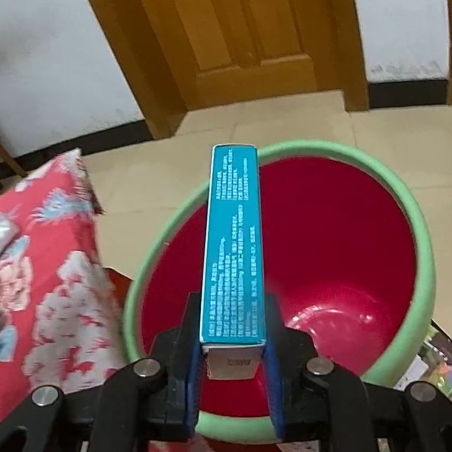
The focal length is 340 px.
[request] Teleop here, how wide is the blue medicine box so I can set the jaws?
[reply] 1.9 cm
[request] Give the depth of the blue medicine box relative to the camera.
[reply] 10.3 cm
